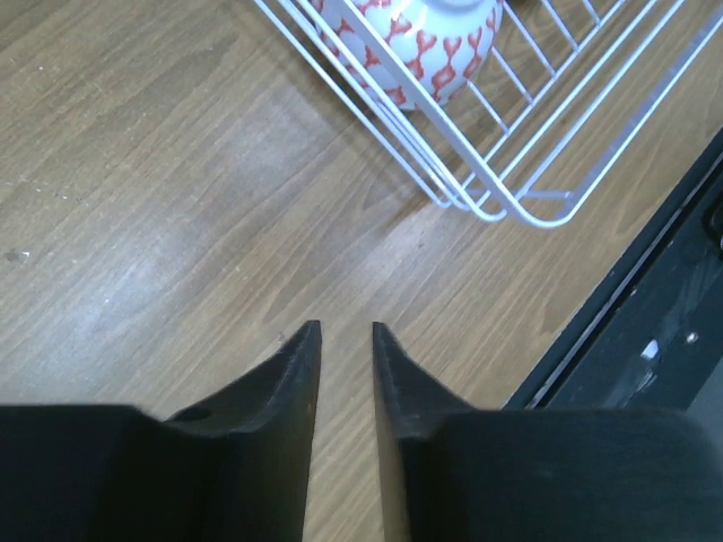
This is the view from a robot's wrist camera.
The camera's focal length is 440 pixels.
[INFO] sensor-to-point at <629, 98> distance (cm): 36.5
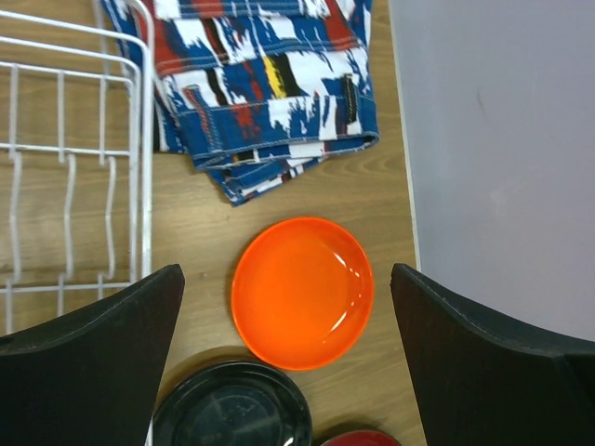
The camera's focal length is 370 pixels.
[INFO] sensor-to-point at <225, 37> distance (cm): 31.9
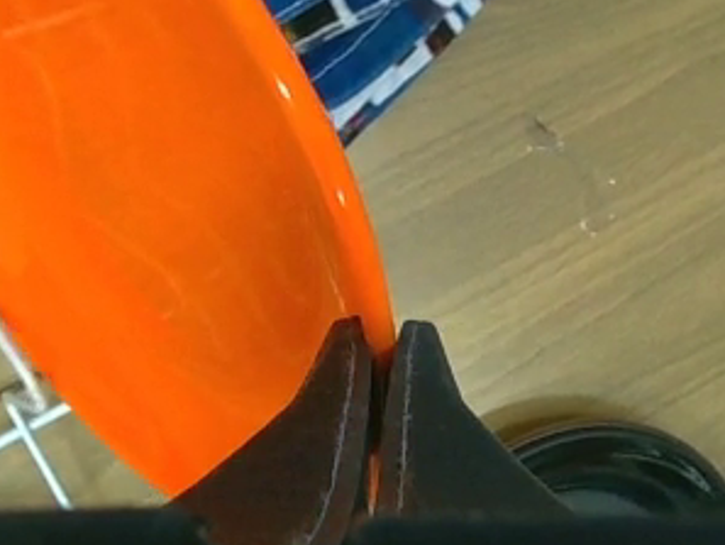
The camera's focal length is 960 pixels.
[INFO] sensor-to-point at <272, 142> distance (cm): 15.9
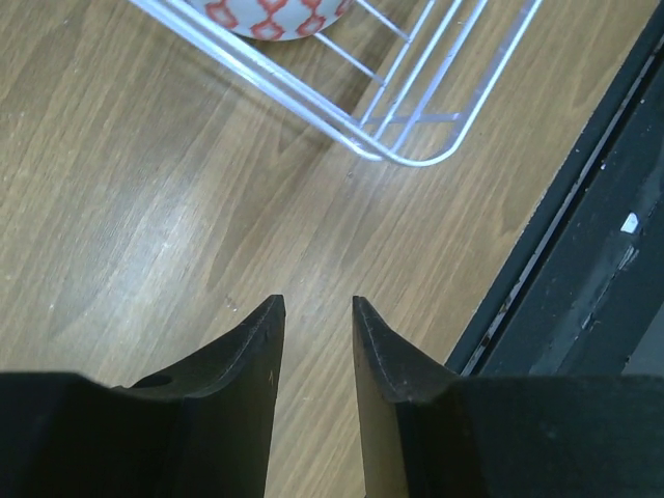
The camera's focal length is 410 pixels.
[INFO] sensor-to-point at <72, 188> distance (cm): 23.3
